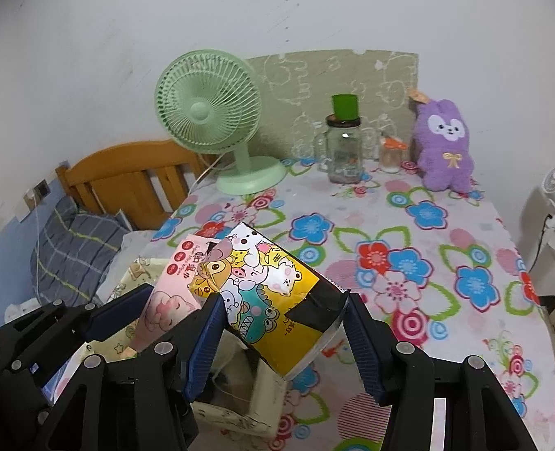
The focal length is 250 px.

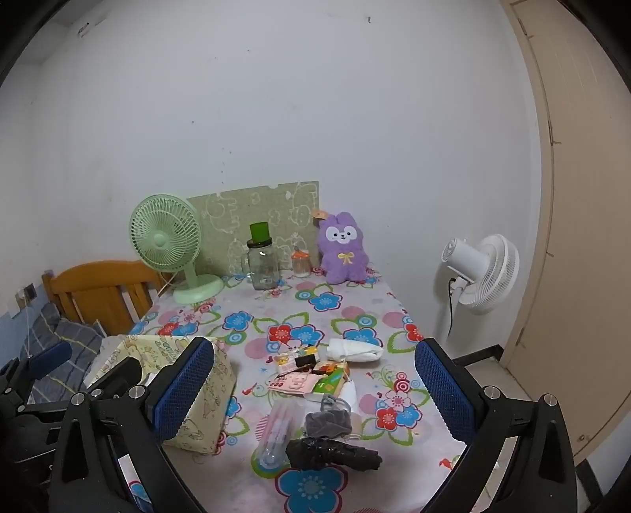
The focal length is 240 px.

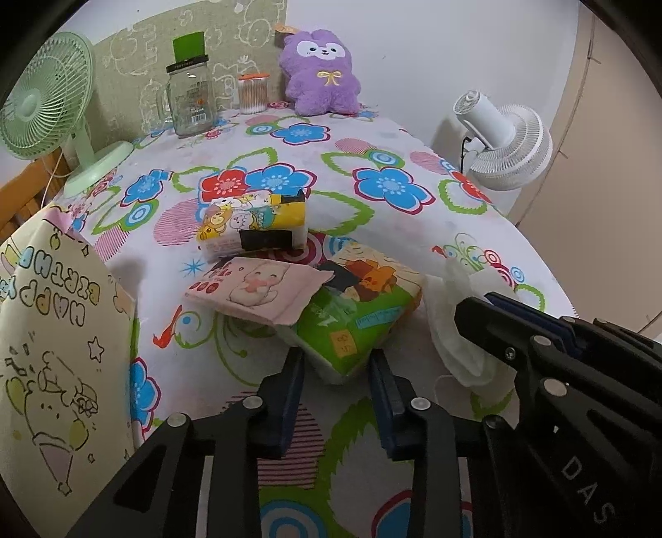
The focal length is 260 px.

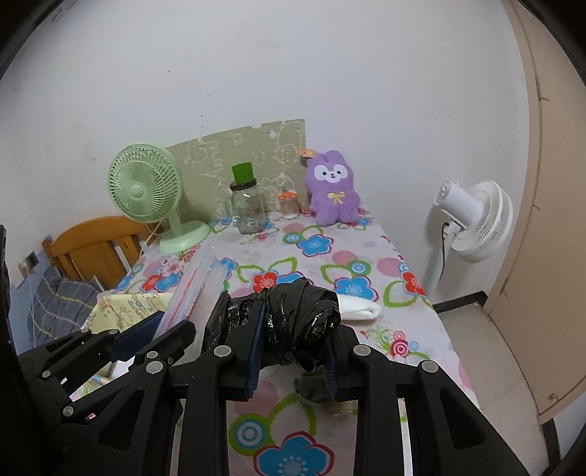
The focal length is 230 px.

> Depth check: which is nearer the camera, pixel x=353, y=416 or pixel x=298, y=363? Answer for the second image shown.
pixel x=353, y=416
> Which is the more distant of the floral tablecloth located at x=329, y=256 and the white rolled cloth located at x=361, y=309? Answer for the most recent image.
the floral tablecloth
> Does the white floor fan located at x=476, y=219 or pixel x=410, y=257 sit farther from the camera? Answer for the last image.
pixel x=410, y=257
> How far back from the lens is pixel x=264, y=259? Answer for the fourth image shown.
49.7 cm
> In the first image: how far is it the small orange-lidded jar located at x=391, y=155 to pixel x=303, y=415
51.8 cm
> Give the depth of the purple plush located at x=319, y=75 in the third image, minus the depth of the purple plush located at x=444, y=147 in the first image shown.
-10.5 cm
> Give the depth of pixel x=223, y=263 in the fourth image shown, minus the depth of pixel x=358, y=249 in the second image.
-18.9 cm
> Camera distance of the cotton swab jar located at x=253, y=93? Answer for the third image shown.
34.6 cm
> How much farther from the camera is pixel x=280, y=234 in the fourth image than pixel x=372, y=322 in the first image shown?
49.2 cm
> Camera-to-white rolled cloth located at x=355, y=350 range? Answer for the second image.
35.0 cm
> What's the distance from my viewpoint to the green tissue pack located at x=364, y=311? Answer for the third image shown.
11.9 cm
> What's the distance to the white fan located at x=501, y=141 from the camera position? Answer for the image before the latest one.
45.3 cm
